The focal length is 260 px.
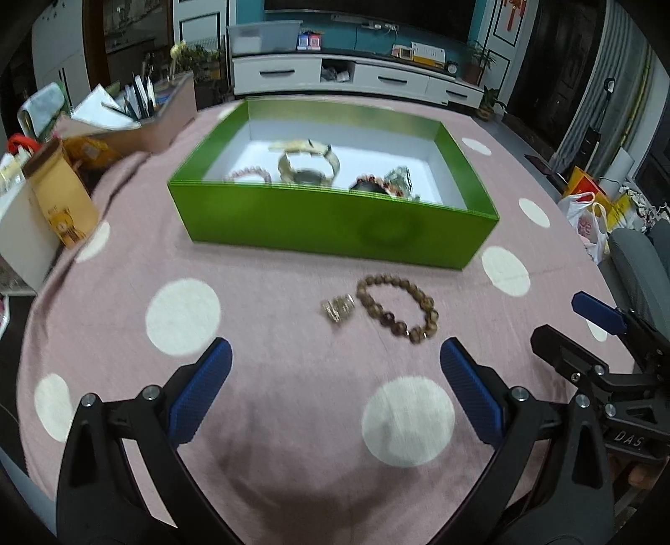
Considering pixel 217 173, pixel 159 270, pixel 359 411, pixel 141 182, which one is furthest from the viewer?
pixel 141 182

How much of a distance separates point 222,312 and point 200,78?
1.973 metres

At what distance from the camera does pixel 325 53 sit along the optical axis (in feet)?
4.278

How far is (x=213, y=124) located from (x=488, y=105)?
2.642 m

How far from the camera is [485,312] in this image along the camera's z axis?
0.212m

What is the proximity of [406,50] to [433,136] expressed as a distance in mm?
1995

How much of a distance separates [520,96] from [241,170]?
314.0 cm

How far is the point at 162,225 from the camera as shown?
9.27 inches

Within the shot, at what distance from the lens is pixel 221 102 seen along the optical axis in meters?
1.486

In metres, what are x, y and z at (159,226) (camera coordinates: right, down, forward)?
(-0.194, -0.043, 0.235)

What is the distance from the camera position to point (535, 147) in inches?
70.56

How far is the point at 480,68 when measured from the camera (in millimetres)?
1535

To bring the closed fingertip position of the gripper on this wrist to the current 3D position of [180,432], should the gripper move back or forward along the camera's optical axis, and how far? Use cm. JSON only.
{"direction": "back", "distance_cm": 7.4}

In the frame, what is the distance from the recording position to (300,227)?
204 mm

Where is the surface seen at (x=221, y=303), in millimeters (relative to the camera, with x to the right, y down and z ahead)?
(-92, 31, 195)

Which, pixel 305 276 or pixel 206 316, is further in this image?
pixel 305 276

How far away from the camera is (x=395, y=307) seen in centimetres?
20.8

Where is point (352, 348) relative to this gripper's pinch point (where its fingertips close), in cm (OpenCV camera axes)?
(1.3, 2.7, 5.5)

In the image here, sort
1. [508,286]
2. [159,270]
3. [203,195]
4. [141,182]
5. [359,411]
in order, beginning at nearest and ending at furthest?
[359,411], [203,195], [159,270], [508,286], [141,182]

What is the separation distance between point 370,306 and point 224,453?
15.8cm

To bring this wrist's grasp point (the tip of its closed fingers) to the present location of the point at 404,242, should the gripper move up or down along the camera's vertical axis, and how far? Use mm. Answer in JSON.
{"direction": "up", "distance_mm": 55}

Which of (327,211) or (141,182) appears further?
(141,182)

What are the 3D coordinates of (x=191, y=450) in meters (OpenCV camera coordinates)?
(-0.100, 0.128, 0.123)

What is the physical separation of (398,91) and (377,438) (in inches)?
82.56

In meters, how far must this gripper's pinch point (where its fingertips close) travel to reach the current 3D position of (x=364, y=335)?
0.068

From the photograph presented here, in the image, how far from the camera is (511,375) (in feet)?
0.576

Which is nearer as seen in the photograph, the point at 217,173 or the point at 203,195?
the point at 203,195
